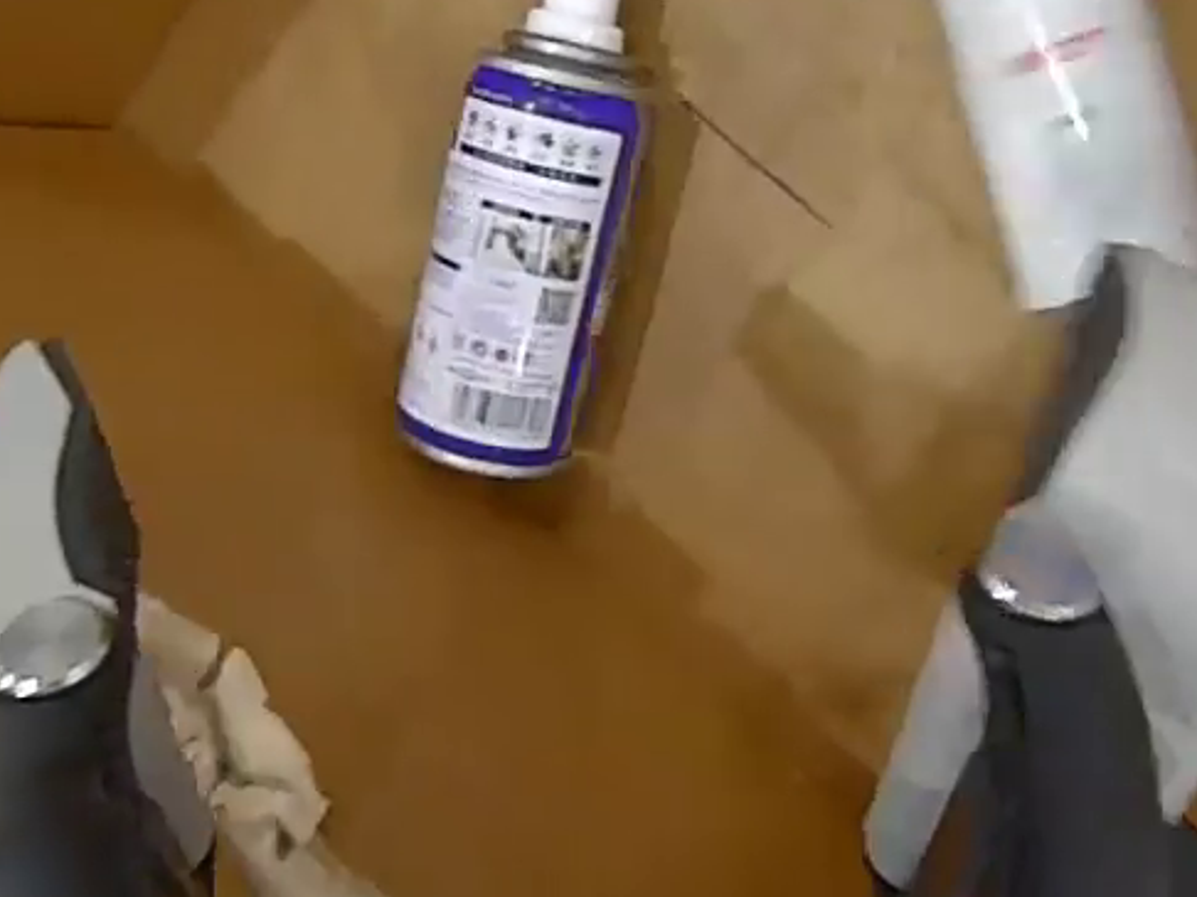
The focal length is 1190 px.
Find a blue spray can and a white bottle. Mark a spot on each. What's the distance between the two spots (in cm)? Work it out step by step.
Blue spray can: at (550, 114), depth ≈ 26.3 cm
White bottle: at (1075, 114), depth ≈ 22.7 cm
Offset in the image plane ≈ 10.5 cm
Depth offset = 26.3 - 22.7 = 3.6 cm
Total distance = √(offset in the image plane² + depth offset²) = √(10.5² + 3.6²) = 11.1 cm
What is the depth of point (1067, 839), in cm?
7.2
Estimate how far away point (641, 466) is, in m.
0.303
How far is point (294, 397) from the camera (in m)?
0.266
